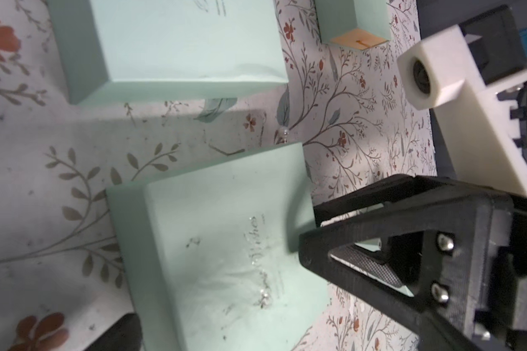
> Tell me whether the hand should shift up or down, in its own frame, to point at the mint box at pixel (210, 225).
Up
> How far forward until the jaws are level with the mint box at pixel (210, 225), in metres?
About 0.025m
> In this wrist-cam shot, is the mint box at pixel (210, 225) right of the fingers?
No
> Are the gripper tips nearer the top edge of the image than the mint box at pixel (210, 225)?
No
